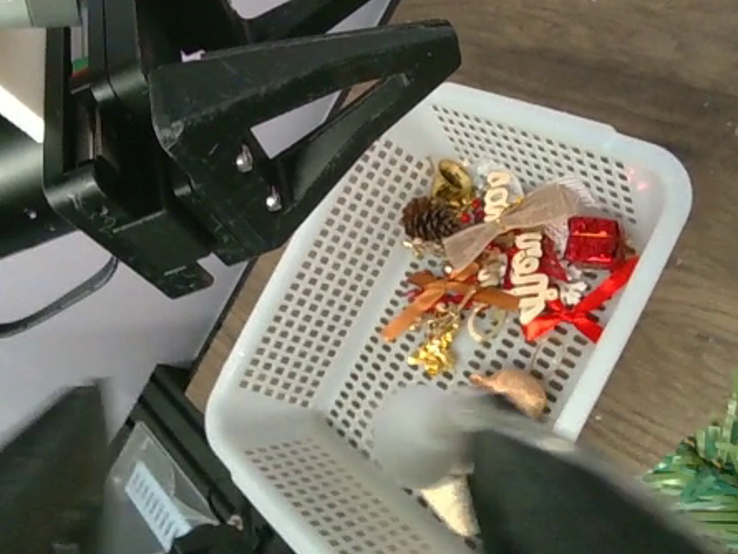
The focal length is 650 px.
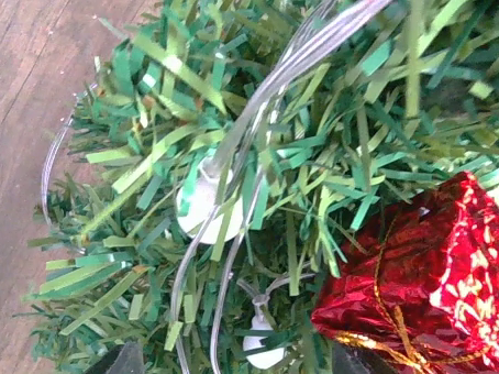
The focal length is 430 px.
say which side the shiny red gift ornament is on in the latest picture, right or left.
right
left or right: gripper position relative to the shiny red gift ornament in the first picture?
left
